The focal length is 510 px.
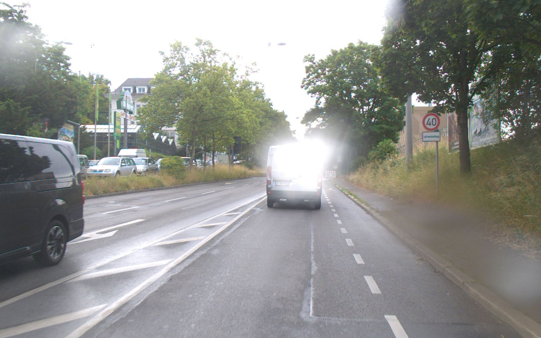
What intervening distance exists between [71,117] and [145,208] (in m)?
31.9

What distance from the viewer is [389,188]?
83.8 ft

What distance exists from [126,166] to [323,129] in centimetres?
3377

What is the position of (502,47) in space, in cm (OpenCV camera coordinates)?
(712, -355, 1567)

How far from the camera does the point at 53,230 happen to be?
7.68 metres

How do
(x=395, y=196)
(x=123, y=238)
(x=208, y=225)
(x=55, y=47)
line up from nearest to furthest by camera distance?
(x=123, y=238)
(x=208, y=225)
(x=395, y=196)
(x=55, y=47)

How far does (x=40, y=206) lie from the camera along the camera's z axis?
7.27 m

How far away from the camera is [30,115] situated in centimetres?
3798

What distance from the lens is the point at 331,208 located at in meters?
18.3

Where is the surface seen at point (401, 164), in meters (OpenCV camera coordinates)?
(7.70, -0.26, 30.00)

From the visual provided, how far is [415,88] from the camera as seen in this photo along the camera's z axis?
1823 cm

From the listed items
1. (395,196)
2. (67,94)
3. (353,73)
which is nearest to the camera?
(395,196)

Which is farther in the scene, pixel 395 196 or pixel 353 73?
pixel 353 73

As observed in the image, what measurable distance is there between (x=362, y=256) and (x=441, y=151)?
2016 centimetres

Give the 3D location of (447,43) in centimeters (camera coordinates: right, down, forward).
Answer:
(567, -383, 1633)

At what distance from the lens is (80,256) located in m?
8.14

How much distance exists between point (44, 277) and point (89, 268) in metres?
0.69

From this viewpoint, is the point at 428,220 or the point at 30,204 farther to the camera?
the point at 428,220

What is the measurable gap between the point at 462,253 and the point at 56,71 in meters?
42.9

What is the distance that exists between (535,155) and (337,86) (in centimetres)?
4306

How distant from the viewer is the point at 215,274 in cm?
695

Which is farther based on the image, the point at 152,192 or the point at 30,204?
the point at 152,192

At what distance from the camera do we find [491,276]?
672 centimetres
